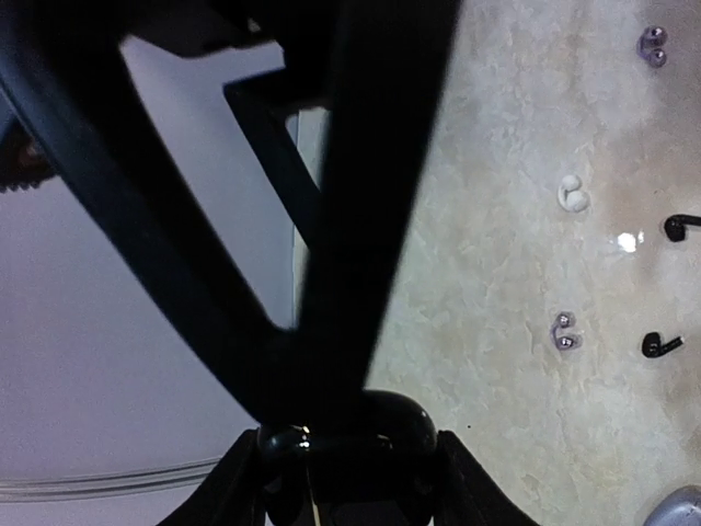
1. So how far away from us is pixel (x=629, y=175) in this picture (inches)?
8.3
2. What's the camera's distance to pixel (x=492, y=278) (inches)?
12.5
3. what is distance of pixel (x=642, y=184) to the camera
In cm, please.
20.3
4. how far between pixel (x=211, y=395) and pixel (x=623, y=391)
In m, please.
0.604
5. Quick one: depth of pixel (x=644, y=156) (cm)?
19.9
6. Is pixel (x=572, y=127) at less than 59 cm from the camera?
yes
